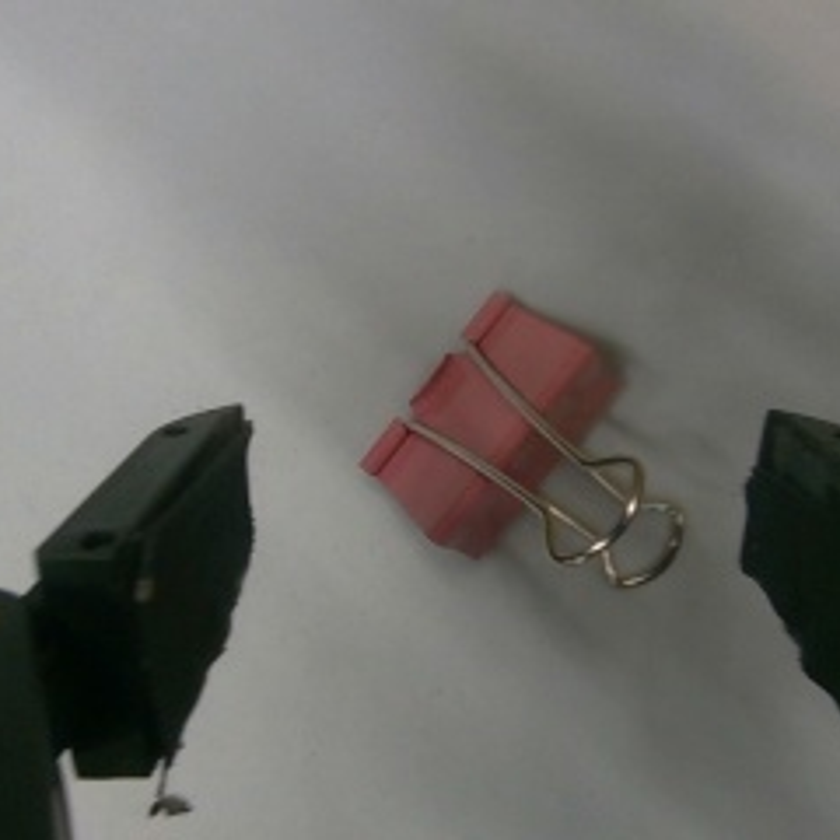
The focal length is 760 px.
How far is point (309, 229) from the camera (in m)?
0.151
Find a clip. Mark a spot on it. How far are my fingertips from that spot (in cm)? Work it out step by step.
Where the fingertips would meet: pixel (482, 463), depth ≈ 11.2 cm
Clip: pixel (512, 397), depth ≈ 13.7 cm
Ahead = object depth - fingertip depth = 13.7 - 11.2 = 2.5 cm
Right of the fingertips ≈ 0.7 cm
Down from the fingertips ≈ -1.0 cm
Straight-line distance = √(ahead² + right² + down²) = √(2.5² + 0.7² + (-1.0)²) = 2.8 cm
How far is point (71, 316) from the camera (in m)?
0.157
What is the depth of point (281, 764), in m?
0.150
